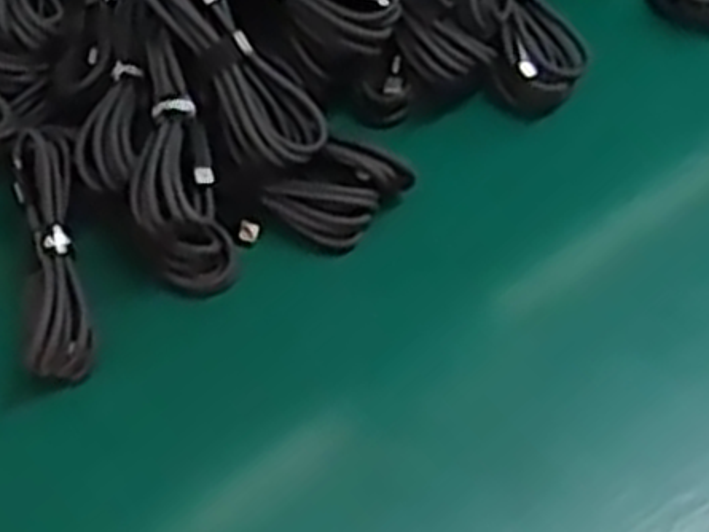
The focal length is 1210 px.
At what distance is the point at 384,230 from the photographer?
0.55 m

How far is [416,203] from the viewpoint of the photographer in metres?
0.56

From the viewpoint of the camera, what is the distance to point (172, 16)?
0.52 m

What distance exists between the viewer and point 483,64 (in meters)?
0.57

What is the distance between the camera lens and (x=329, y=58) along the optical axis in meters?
0.56

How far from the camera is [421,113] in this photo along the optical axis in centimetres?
58.4

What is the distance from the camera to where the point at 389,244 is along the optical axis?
54.5cm

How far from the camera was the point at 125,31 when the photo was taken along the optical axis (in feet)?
1.76

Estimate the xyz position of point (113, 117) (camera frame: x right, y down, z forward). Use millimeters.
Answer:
(-104, -65, 516)

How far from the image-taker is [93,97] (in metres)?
0.53
